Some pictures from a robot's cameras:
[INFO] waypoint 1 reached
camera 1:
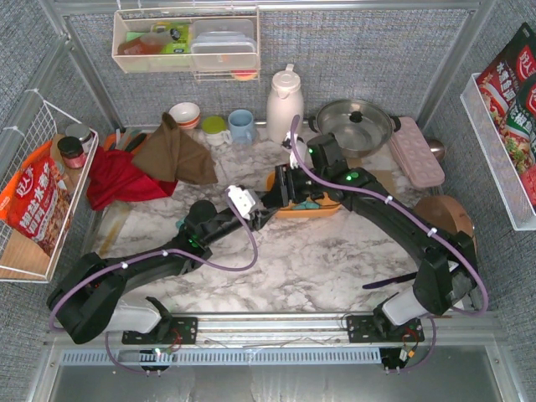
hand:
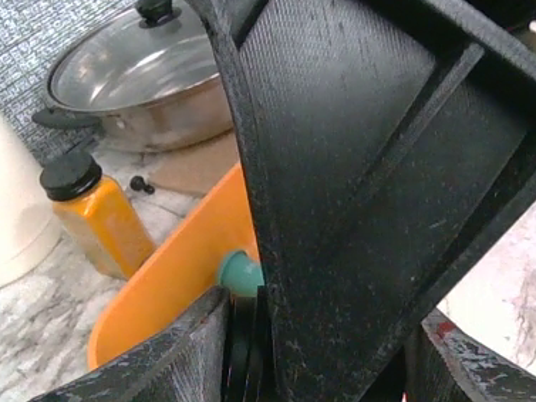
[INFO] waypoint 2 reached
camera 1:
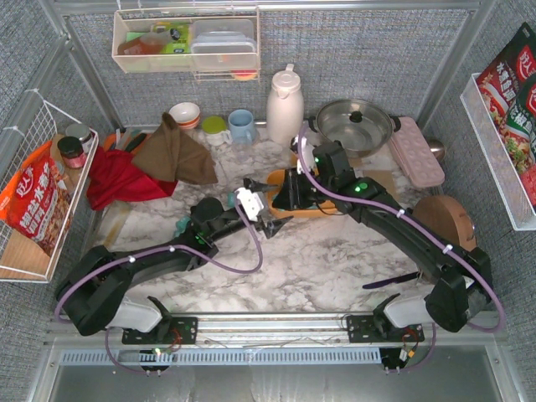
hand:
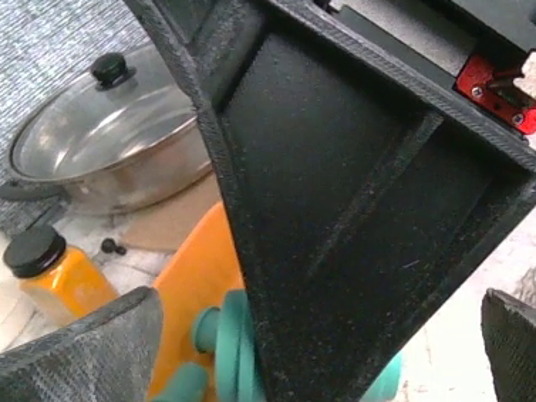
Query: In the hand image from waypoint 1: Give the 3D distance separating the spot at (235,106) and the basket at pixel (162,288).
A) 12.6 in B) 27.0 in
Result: A) 12.6 in
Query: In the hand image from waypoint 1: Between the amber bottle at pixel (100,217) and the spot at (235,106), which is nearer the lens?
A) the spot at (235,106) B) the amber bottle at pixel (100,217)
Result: A) the spot at (235,106)
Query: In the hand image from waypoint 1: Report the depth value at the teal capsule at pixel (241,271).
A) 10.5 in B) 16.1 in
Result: B) 16.1 in
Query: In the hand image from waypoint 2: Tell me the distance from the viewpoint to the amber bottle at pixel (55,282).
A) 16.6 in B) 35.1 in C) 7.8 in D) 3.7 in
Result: A) 16.6 in
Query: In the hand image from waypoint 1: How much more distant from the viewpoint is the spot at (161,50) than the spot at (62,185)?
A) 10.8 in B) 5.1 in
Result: A) 10.8 in
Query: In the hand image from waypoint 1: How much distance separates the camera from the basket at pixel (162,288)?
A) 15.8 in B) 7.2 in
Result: A) 15.8 in
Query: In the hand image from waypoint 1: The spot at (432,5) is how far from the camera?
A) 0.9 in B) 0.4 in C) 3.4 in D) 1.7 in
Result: C) 3.4 in
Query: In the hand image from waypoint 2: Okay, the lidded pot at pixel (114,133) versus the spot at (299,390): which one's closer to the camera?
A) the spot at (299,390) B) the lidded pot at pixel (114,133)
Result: A) the spot at (299,390)
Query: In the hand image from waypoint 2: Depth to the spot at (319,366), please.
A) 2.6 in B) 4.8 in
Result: B) 4.8 in
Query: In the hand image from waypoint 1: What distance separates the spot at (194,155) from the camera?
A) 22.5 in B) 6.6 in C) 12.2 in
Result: A) 22.5 in
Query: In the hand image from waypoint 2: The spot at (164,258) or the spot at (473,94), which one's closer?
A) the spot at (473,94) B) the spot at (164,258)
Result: A) the spot at (473,94)
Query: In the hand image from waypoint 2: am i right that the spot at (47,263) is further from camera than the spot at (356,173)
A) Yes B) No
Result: A) Yes
